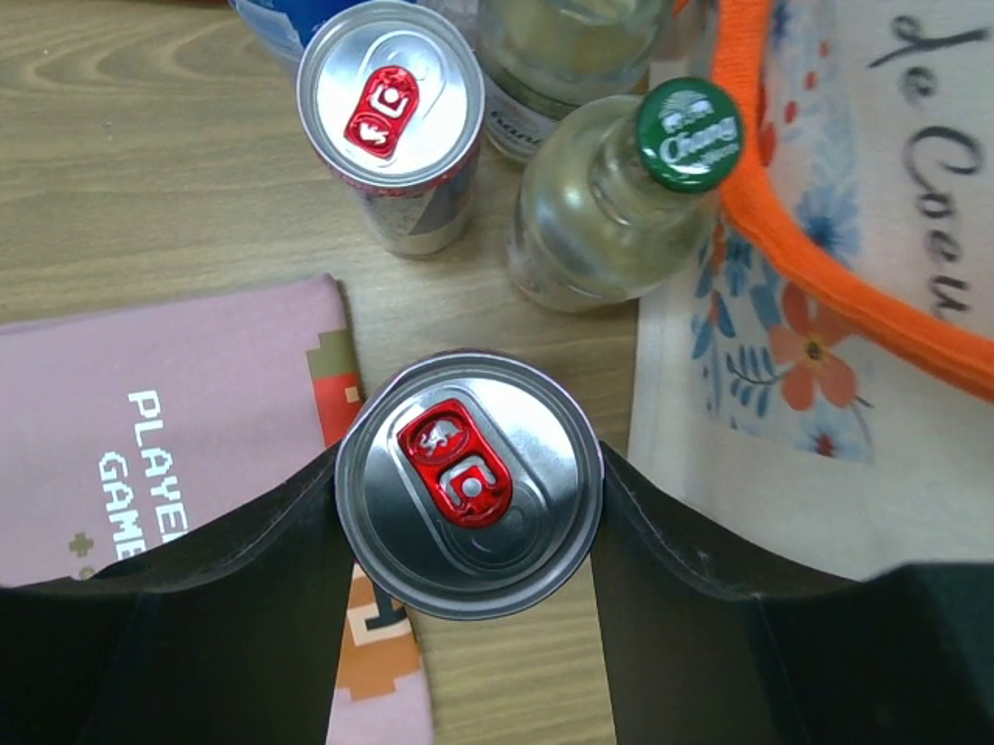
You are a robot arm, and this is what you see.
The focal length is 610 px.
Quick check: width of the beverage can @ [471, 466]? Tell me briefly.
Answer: Edge to edge, the beverage can @ [471, 466] spans 5.1cm.
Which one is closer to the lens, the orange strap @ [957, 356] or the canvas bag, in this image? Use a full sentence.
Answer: Of the orange strap @ [957, 356] and the canvas bag, the shallower in depth is the orange strap.
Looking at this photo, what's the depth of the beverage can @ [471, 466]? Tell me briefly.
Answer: The scene depth at the beverage can @ [471, 466] is 11.7cm.
